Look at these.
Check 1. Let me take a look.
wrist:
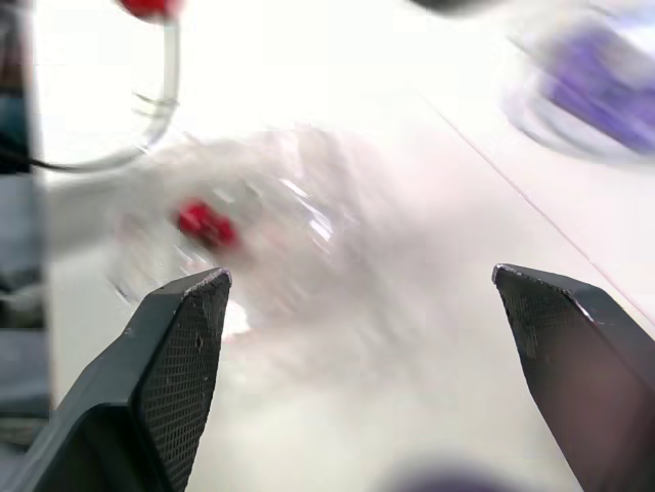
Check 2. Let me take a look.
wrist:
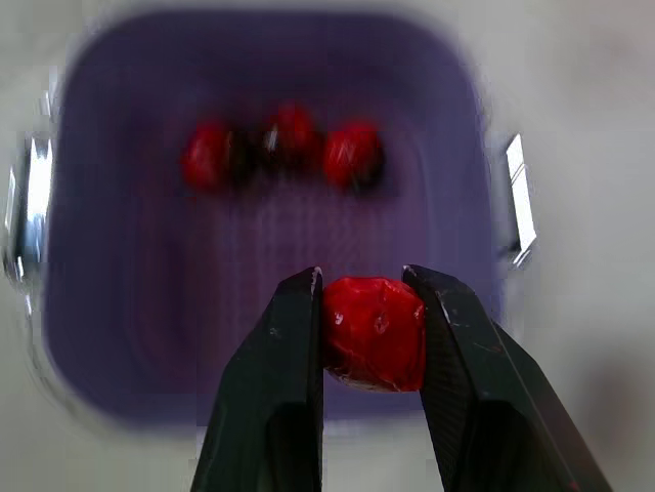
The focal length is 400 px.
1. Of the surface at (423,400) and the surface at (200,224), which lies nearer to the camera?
The surface at (423,400).
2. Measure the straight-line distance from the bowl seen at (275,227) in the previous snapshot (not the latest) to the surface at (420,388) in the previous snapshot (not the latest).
16.7 cm.
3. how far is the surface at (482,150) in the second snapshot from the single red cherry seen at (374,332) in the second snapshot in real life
10.5 cm.
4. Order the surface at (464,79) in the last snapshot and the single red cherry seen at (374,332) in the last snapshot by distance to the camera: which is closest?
The single red cherry seen at (374,332) in the last snapshot.
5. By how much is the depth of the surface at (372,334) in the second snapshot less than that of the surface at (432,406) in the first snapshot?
16.8 cm.
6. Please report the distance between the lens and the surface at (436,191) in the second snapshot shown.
18.2 cm.
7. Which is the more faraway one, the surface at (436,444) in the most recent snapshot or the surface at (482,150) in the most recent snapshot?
The surface at (482,150) in the most recent snapshot.
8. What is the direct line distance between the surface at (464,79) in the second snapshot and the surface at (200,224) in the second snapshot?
12.7 cm.
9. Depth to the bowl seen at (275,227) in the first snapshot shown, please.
33.4 cm.
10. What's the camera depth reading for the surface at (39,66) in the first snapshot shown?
48.2 cm.
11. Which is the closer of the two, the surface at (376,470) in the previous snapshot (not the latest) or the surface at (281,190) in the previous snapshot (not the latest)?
The surface at (376,470) in the previous snapshot (not the latest).
